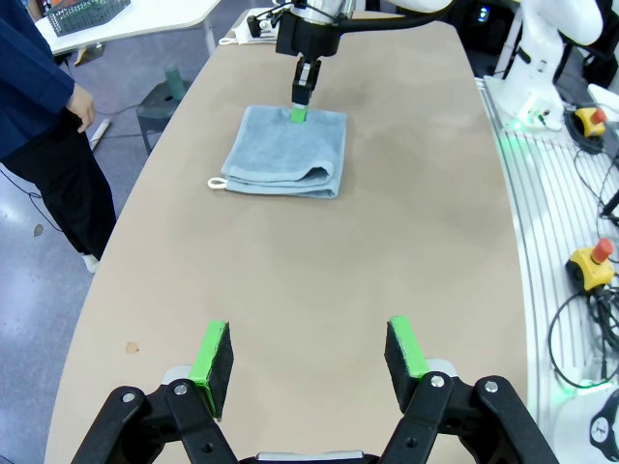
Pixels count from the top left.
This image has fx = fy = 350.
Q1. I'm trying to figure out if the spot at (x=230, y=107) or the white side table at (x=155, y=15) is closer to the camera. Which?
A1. spot at (x=230, y=107)

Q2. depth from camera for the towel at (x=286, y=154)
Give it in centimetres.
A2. 53.9

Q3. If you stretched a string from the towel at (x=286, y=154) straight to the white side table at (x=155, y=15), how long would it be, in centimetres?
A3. 85.7

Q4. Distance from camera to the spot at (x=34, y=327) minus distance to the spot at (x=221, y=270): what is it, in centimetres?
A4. 83.4

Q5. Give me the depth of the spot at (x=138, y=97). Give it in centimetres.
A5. 209.2

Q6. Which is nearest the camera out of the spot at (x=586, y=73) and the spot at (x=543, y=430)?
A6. spot at (x=543, y=430)

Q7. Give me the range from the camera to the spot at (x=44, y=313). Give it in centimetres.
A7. 131.4

